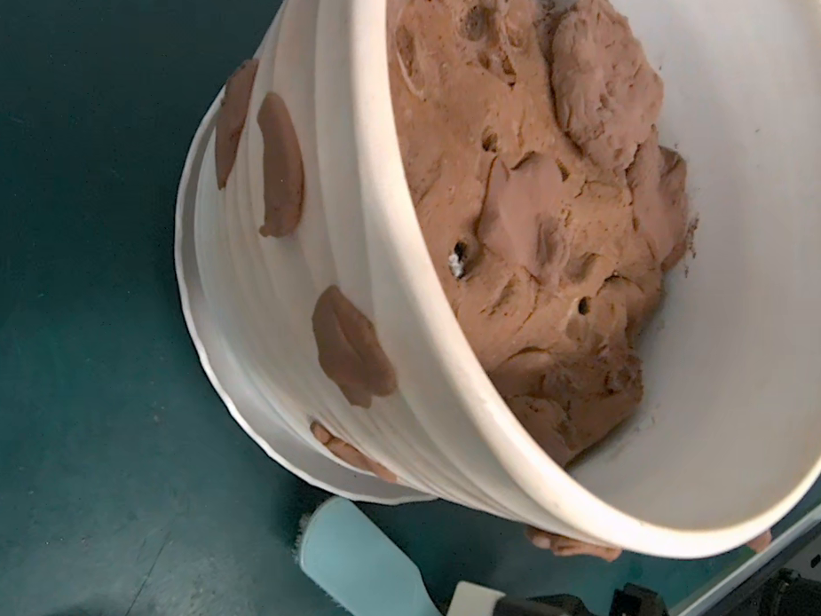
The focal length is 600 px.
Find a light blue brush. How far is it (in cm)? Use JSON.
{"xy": [351, 560], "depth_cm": 27.5}
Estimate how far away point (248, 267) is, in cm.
17.3
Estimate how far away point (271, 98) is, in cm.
14.3
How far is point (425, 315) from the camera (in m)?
0.110
